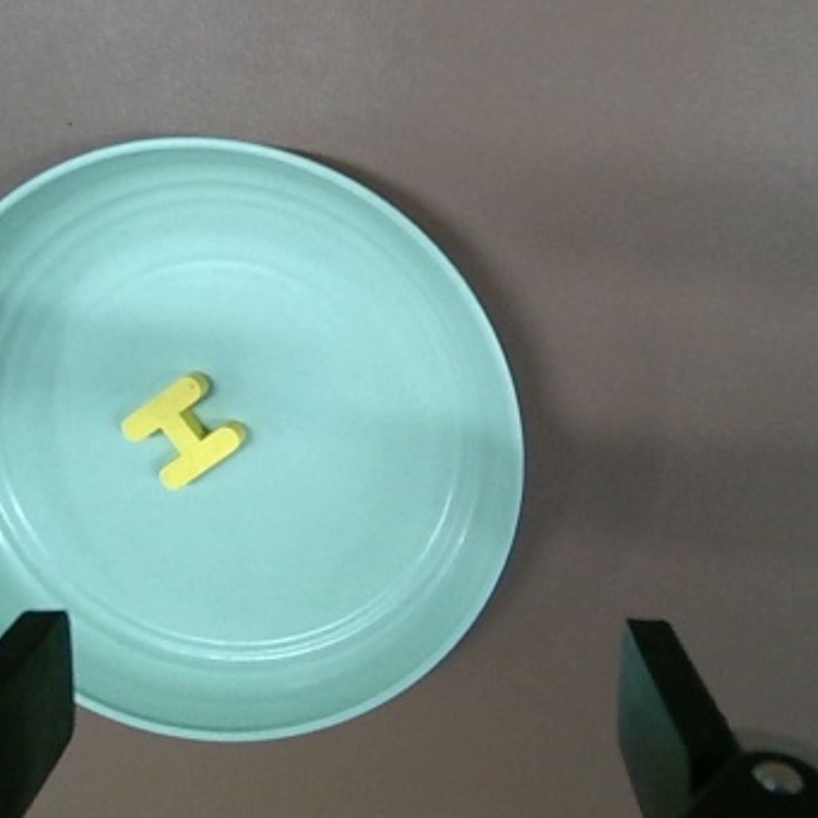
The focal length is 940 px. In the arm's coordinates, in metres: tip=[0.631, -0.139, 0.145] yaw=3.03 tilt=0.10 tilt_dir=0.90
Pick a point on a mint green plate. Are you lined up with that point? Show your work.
Mint green plate: pixel (441, 354)
Where the gripper would land: (399, 426)
Gap right in the image ~ 0.013 m
Gap up in the image ~ 0.025 m
Image right, in the arm's axes = (cos(yaw), sin(yaw)) = (cos(3.03), sin(3.03)) = (-0.994, 0.111)
Image up, in the arm's axes = (-sin(yaw), cos(yaw)) = (-0.111, -0.994)
Move = gap right * image right + gap up * image up = 0.013 * (-0.994, 0.111) + 0.025 * (-0.111, -0.994) = (-0.016, -0.023) m
New position = tip + move = (0.631, -0.139) + (-0.016, -0.023) = (0.615, -0.162) m
Distance to move = sqrt((-0.016)**2 + (-0.023)**2) = 0.028 m
Lined up (within 0.02 m)? 0.028 >= 0.02, so no
